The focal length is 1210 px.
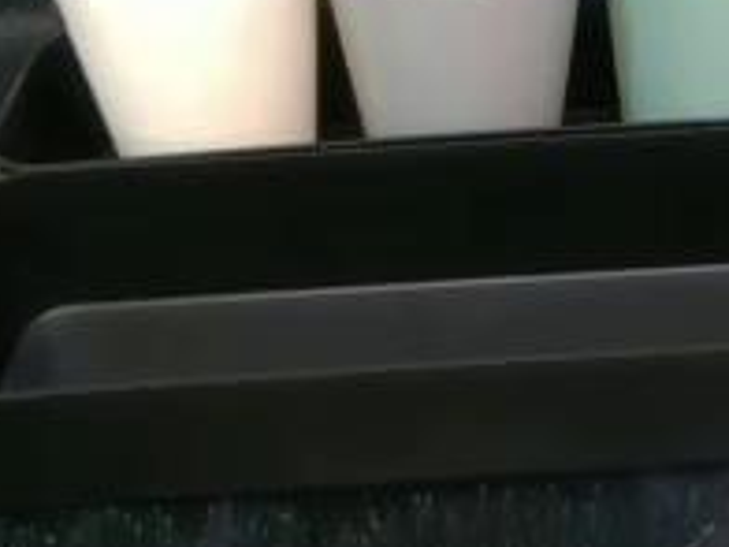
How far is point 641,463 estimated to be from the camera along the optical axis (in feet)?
0.92

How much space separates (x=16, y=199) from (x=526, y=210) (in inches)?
5.38

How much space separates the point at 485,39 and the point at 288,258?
0.270 ft

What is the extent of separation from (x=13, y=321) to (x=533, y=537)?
159 mm

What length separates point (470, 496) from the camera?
11.34 inches

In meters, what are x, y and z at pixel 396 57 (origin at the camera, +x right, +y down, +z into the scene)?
(0.009, -0.060, 0.332)

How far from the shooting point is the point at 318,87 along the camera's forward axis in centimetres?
38.6

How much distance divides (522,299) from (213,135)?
99 millimetres

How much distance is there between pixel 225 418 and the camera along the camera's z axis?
27.1cm

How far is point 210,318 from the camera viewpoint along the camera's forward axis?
34.5 cm

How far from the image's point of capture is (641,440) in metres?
0.28

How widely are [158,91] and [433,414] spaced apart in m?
0.13

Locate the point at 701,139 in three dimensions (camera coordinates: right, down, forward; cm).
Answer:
(9.2, -3.6, 31.9)

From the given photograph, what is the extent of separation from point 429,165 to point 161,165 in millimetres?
71

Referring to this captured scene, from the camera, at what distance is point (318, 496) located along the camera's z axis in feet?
0.96

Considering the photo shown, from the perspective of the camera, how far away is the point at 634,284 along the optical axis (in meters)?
0.34

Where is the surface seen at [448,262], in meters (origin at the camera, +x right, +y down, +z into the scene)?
(0.025, -0.004, 0.344)

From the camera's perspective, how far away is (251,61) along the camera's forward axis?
340 mm
